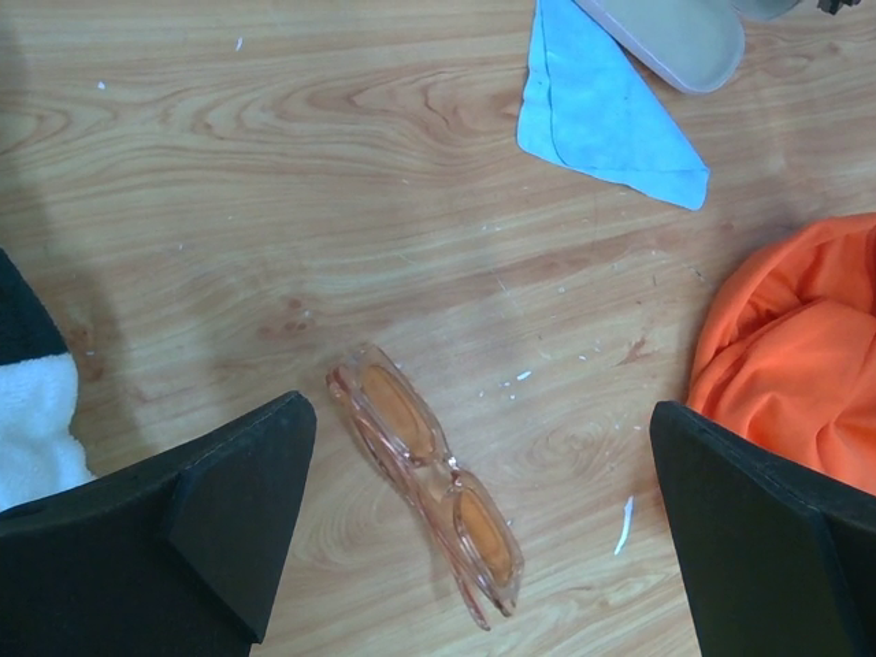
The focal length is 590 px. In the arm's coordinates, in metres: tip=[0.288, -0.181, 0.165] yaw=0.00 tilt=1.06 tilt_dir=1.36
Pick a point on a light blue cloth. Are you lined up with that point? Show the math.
Light blue cloth: pixel (594, 123)
Going straight down, the gripper lands at: (384, 412)
Offset right in the picture: about 0.122 m
Offset up in the picture: about 0.175 m
Picture right, in the arm's axes = (cos(yaw), sin(yaw)) = (cos(0.00), sin(0.00)) = (1.000, 0.000)
Picture up, in the arm's axes = (-sin(yaw), cos(yaw)) = (0.000, 1.000)
Move = offset right * picture right + offset up * picture up = 0.122 * (1.000, 0.000) + 0.175 * (0.000, 1.000) = (0.122, 0.175) m
Target = tip + move = (0.288, -0.181) + (0.122, 0.175) = (0.410, -0.006) m
Distance to move = sqrt(0.122^2 + 0.175^2) = 0.213 m
Lined up (within 0.02 m)? 0.213 >= 0.02, so no
